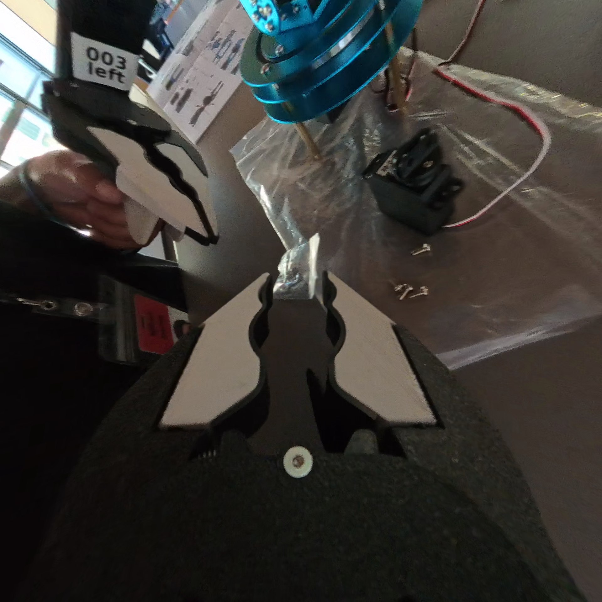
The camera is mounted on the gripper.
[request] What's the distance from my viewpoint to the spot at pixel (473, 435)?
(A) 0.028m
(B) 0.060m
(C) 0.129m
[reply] B
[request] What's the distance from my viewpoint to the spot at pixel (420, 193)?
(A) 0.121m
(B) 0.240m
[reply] A
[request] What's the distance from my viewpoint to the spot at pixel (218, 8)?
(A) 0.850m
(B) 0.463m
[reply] B
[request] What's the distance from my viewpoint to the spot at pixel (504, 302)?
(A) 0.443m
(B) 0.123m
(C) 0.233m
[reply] B
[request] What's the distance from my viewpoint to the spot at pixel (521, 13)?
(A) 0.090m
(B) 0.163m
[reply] B
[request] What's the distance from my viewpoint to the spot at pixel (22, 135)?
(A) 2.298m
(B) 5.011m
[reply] A
